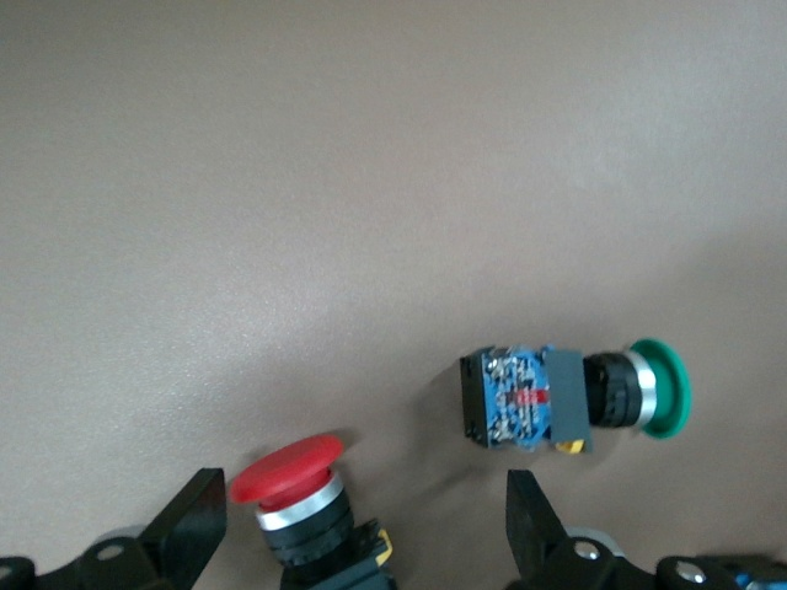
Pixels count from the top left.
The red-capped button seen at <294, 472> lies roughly 0.03 metres from the fingertips.
